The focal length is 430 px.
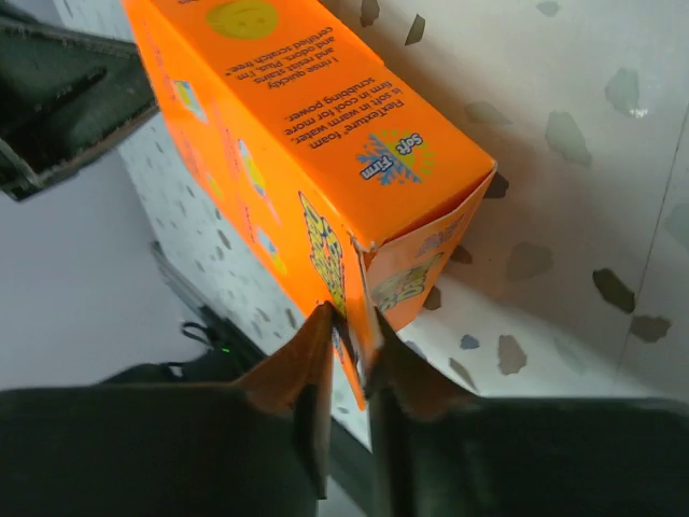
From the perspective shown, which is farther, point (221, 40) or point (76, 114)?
point (76, 114)

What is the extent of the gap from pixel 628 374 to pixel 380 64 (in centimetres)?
11.4

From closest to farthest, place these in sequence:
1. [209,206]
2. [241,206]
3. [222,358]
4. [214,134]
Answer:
[214,134] < [241,206] < [209,206] < [222,358]

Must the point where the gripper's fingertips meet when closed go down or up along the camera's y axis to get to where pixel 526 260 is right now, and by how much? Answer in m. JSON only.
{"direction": "up", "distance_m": 0.019}

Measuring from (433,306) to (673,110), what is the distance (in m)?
0.110

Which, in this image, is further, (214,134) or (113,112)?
(113,112)

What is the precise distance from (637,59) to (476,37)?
40 millimetres

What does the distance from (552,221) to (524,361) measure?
2.26 inches

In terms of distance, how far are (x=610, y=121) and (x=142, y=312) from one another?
73.1 cm

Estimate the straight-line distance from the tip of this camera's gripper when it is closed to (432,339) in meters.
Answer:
0.058

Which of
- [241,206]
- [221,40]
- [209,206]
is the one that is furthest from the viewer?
[209,206]

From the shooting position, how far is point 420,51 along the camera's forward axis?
12.7cm

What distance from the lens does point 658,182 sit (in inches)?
3.71

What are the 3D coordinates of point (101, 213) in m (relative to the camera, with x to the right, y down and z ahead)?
(-0.359, -0.073, 0.600)

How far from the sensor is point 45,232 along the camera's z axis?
0.563 m

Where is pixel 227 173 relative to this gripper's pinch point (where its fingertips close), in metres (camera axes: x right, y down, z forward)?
(-0.045, -0.052, 0.008)

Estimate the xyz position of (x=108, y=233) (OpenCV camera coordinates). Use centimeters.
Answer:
(-35.8, -4.7, 61.5)

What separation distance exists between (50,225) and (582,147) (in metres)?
0.654

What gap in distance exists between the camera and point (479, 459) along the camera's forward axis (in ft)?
0.102

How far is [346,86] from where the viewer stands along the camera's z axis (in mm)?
115

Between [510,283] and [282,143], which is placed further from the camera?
[510,283]

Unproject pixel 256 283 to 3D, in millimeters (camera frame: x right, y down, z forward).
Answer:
(-79, 15, 349)

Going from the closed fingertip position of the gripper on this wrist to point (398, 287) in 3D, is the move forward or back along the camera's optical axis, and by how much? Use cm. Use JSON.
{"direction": "back", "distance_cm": 2.2}

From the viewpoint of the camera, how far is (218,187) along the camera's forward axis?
7.17 inches

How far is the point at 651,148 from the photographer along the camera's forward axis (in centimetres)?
9.2

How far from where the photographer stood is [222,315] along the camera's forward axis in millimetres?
500

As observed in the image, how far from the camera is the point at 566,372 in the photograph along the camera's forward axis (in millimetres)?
139
